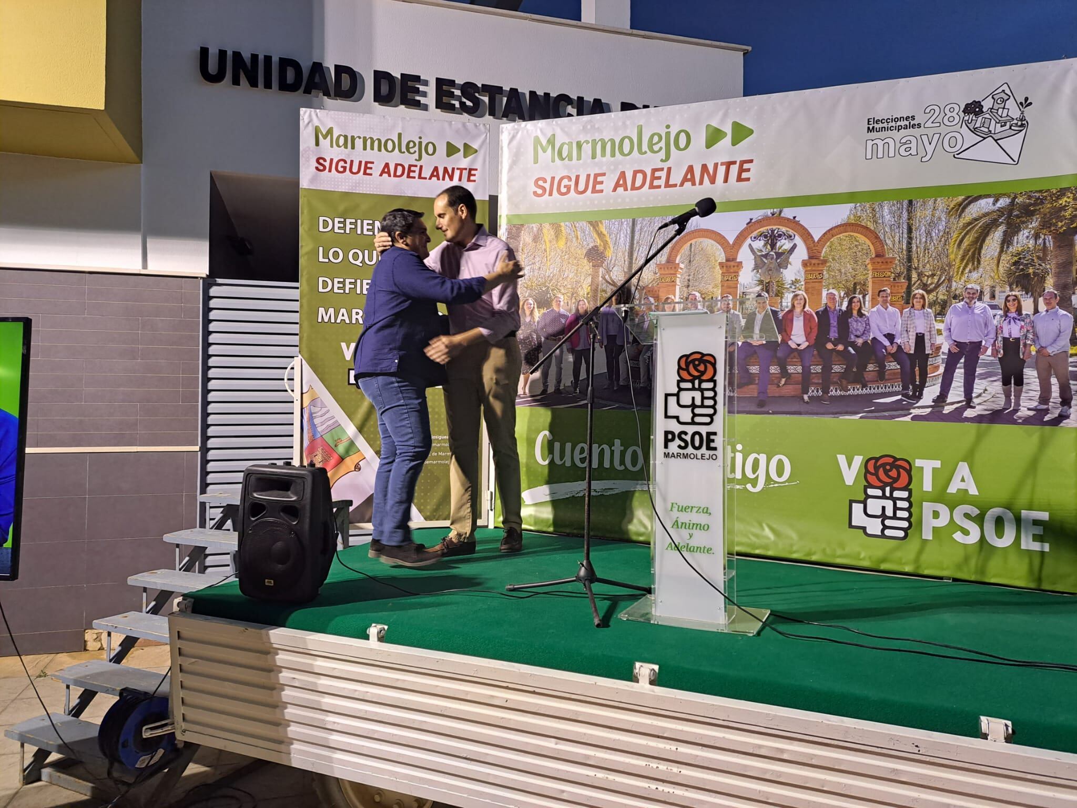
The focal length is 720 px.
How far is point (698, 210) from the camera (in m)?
2.801
